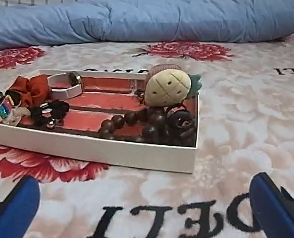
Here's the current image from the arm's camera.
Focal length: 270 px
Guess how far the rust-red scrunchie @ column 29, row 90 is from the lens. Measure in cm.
43 cm
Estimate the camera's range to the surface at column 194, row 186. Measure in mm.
280 mm
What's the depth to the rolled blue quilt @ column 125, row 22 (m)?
0.90 m
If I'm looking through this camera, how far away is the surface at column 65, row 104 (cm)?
42 cm
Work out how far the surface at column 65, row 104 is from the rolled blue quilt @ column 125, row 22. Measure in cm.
58 cm
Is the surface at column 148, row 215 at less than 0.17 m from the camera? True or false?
false
